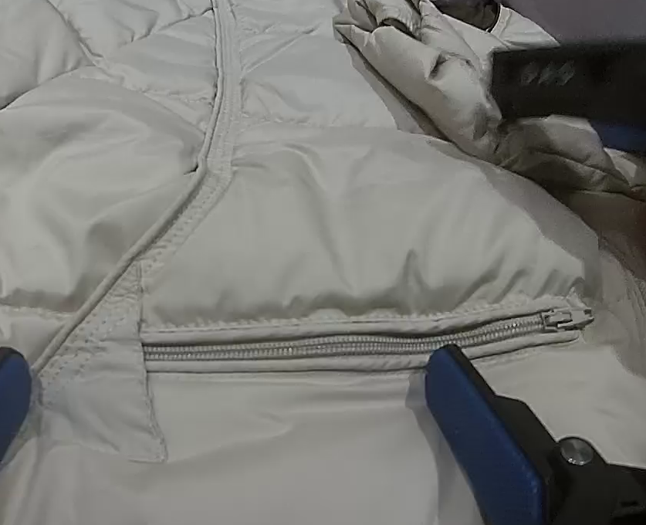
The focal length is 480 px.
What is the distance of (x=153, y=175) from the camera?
134 mm

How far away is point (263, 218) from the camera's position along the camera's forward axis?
127mm

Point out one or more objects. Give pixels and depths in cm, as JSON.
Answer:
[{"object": "beige quilted puffer jacket", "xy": [157, 198], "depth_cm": 12.6}, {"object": "crumpled sleeve", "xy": [434, 59], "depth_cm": 19.6}]

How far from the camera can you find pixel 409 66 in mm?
203

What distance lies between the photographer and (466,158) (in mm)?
179

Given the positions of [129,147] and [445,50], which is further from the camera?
[445,50]

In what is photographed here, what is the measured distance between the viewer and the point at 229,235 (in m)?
0.120

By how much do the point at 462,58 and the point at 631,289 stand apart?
0.125m

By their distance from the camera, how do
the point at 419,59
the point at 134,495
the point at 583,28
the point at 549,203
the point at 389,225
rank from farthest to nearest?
1. the point at 583,28
2. the point at 419,59
3. the point at 549,203
4. the point at 389,225
5. the point at 134,495

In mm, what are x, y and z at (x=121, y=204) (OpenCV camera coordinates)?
(-55, -16, 121)

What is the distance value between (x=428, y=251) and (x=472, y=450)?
0.176 ft

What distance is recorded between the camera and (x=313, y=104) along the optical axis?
19.9 centimetres

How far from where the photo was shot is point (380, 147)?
0.172 meters

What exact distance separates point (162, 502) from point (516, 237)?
0.378ft

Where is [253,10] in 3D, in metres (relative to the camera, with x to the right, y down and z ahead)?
(-0.038, -0.153, 0.257)

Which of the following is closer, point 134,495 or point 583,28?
point 134,495

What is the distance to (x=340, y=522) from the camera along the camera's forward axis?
8.8cm

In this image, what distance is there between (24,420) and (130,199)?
6.7 cm
